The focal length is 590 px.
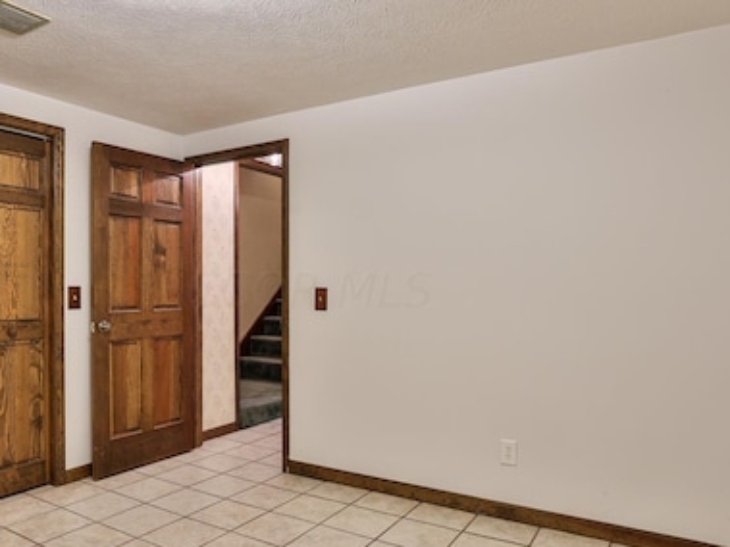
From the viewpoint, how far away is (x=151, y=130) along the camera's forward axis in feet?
13.8

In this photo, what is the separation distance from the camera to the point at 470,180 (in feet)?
10.9

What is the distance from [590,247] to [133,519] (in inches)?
107

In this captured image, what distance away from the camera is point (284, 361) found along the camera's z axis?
12.9 feet

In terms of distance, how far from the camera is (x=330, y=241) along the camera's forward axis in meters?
3.80

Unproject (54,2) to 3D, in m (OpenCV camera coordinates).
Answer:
(-1.25, -1.09, 2.31)

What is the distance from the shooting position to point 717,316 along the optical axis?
2.76 m

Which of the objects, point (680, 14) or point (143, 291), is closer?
point (680, 14)

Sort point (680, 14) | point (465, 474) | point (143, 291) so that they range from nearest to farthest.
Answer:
1. point (680, 14)
2. point (465, 474)
3. point (143, 291)

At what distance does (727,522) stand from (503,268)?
4.86 ft

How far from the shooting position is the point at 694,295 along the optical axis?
9.20 ft

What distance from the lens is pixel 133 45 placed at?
274 cm

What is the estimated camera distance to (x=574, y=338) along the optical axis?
3044 millimetres

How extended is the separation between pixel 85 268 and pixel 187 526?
1762mm

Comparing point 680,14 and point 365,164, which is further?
point 365,164

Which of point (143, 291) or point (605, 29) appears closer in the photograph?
point (605, 29)

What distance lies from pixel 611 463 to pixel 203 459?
8.70ft

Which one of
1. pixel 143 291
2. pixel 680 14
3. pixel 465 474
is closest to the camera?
pixel 680 14

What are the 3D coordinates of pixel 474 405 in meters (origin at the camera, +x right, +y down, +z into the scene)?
(0.59, 0.72, 3.30)

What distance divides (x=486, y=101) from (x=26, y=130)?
2647 mm

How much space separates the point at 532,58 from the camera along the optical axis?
312 cm

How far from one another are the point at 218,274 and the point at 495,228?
7.93ft

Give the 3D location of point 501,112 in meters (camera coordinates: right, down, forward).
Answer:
(0.71, -0.85, 3.26)
